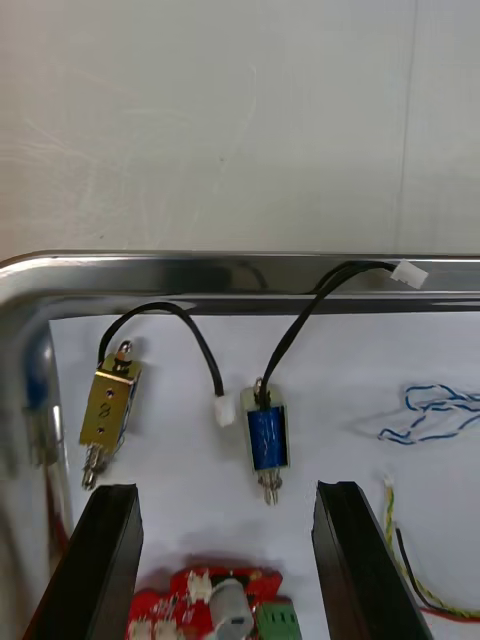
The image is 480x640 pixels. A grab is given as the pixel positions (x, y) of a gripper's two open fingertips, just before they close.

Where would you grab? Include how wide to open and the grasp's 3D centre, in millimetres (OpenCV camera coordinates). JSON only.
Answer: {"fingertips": [[218, 428], [313, 418]], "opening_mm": 38, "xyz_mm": [14, 45, 156]}

